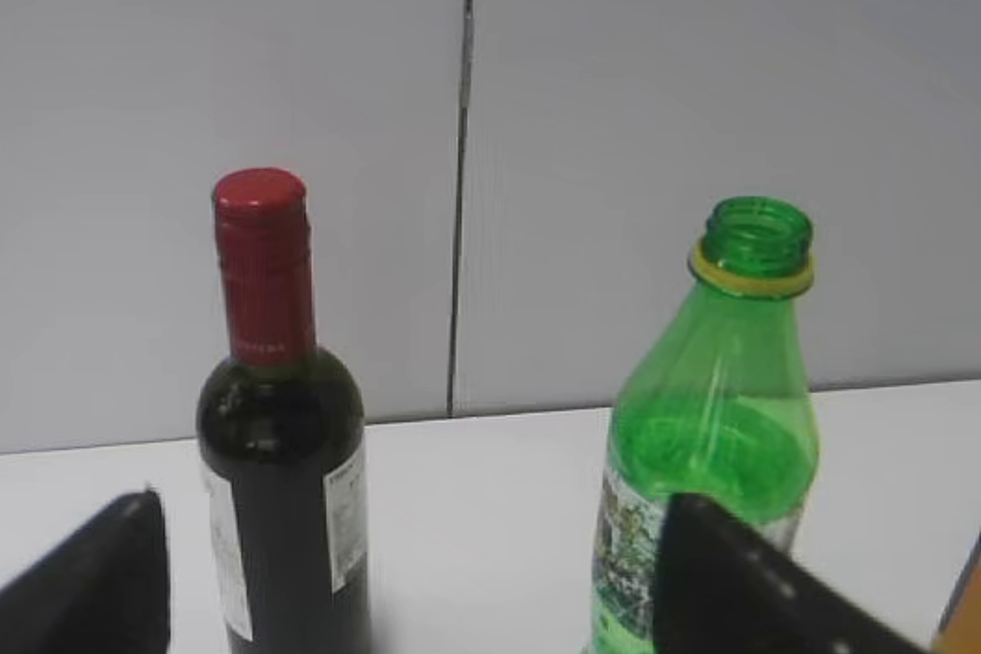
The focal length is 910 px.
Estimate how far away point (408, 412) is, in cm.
52.3
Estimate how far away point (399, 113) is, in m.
0.43
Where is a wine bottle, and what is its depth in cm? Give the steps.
Pixel: (279, 404)
Edges: (201, 448), (363, 442)
Apparent span = sqrt((363 - 201)**2 + (448 - 442)**2) = 162 px
Physical span ~ 5.5 cm
Distance from the camera = focal length * physical span / apparent span = 910 * 5.5 / 162 = 30.9 cm
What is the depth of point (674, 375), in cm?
24.4
